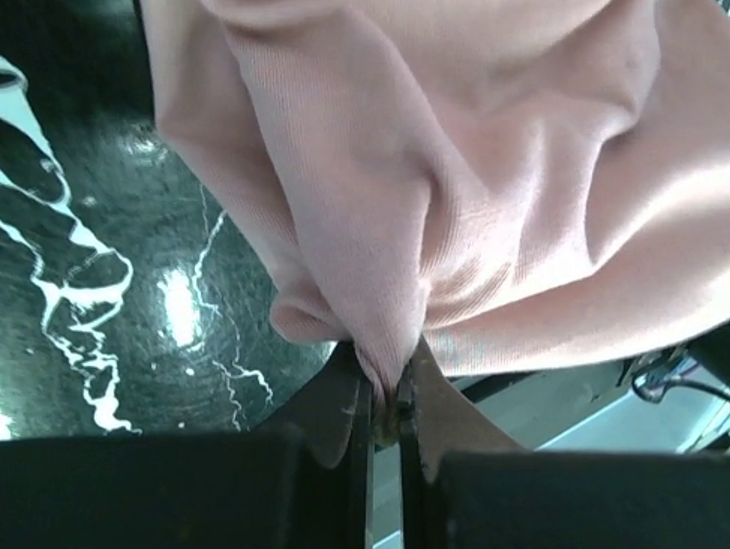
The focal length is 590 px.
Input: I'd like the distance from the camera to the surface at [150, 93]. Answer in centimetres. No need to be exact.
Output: ~15 cm
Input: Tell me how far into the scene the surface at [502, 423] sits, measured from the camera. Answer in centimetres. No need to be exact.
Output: ~8 cm
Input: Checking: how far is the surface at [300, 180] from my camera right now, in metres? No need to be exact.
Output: ~0.14 m
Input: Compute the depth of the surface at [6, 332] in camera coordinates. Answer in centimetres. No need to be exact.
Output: ~17 cm
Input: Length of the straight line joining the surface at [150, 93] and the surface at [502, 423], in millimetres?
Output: ~123 mm
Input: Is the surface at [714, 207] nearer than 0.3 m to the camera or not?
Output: yes
